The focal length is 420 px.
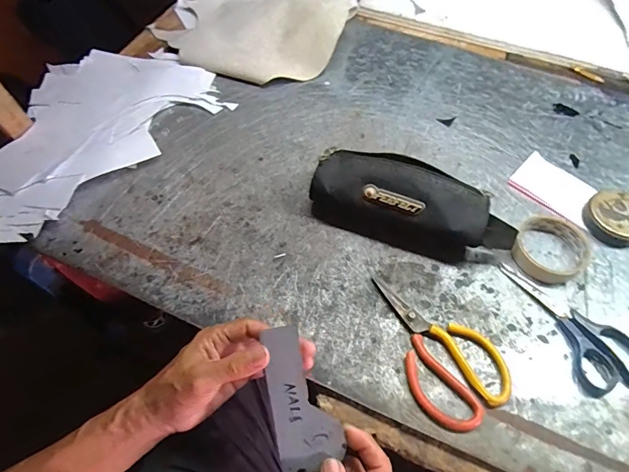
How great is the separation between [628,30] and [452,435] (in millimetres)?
757

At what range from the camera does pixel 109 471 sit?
37.5cm

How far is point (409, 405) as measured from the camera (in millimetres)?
420

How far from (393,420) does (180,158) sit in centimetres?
44.0

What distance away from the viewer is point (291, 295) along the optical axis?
49.0 centimetres

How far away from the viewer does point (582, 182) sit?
1.906 ft

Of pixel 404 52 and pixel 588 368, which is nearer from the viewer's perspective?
pixel 588 368

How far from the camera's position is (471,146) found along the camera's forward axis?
615 millimetres

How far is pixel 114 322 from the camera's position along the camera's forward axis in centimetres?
145.7

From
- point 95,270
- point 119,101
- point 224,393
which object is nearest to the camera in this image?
point 224,393

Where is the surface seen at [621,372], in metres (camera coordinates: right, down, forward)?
(0.315, 0.140, 0.420)

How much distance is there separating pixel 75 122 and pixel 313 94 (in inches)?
14.15

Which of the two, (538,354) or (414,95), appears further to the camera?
(414,95)

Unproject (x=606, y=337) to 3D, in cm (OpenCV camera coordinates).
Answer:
(31.9, 11.1, 44.9)

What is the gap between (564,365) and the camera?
0.438m

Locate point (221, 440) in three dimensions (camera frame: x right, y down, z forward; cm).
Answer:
(-13.2, 29.2, 60.5)

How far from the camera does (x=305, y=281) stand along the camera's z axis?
1.646 feet

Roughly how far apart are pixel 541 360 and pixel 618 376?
72 mm

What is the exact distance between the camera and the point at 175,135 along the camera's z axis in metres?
0.631

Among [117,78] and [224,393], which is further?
[117,78]

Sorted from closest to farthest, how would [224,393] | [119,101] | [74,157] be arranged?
[224,393]
[74,157]
[119,101]

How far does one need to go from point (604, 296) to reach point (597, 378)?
0.106m

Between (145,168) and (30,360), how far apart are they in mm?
1116
